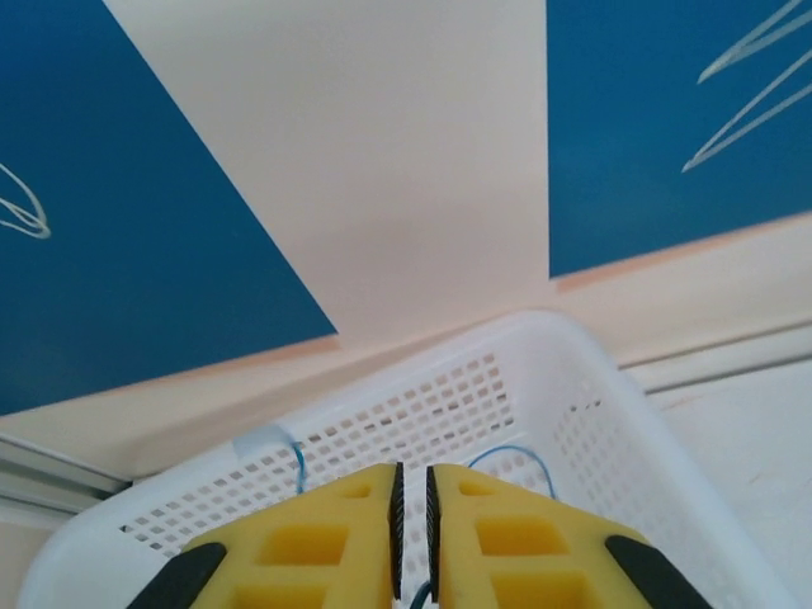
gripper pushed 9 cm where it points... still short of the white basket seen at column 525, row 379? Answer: Yes
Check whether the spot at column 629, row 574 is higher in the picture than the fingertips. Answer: No
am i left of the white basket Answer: Yes
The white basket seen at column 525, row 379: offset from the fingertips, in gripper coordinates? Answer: 7.2 cm right, 10.7 cm down, 19.3 cm forward
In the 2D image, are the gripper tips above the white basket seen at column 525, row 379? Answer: No
